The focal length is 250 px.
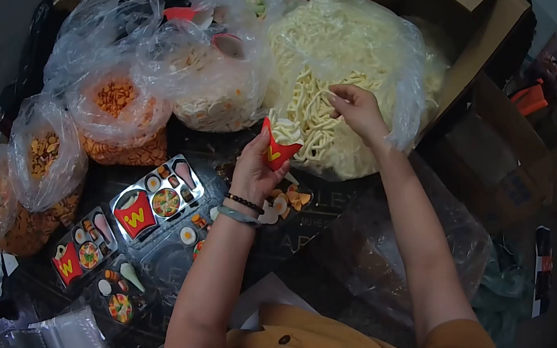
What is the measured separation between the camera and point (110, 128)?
1.176ft

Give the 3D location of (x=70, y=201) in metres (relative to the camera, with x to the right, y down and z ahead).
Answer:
(-0.474, 0.057, 0.411)

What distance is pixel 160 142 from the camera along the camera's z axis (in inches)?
19.19

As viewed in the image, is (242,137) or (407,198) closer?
(407,198)

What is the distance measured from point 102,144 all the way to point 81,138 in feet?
0.23

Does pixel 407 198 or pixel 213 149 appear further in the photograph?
pixel 213 149

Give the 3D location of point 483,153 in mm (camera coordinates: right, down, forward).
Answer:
(796, -90, 711)

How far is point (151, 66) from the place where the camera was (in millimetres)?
369

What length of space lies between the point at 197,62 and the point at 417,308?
2.134ft

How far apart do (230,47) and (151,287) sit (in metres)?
0.50

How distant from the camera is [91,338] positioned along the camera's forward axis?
1.011 feet

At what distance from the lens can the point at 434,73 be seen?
43.5 centimetres

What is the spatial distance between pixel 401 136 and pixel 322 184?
25.8 cm

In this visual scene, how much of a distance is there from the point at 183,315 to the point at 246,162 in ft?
0.81

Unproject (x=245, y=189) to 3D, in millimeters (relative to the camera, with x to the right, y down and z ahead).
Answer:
(-48, 22, 362)

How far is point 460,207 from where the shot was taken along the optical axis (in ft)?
2.43

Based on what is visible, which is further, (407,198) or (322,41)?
(322,41)

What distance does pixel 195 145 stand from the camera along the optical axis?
53.1cm

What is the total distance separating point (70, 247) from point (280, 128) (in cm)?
50.6

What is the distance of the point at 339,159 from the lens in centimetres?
49.0

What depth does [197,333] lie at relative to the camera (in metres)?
0.26
